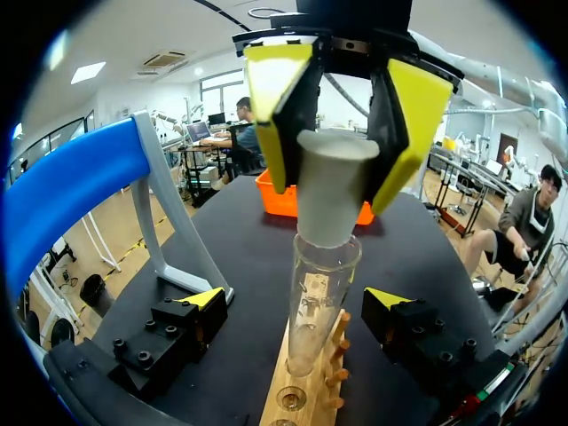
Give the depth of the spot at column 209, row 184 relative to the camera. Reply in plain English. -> By my estimate, the spot at column 209, row 184 is 2.34 m from the camera.
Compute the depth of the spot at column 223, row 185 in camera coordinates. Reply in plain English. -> The distance between the lens and the spot at column 223, row 185 is 2.14 m.
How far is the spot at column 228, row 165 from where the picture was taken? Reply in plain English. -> The camera sees the spot at column 228, row 165 at a depth of 1.37 m.
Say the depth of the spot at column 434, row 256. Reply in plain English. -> Relative to the camera, the spot at column 434, row 256 sits at a depth of 0.33 m.
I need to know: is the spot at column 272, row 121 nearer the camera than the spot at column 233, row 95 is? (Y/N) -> Y
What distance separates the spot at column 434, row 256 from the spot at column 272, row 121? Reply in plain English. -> A string stretched from the spot at column 434, row 256 to the spot at column 272, row 121 would measure 0.43 m.
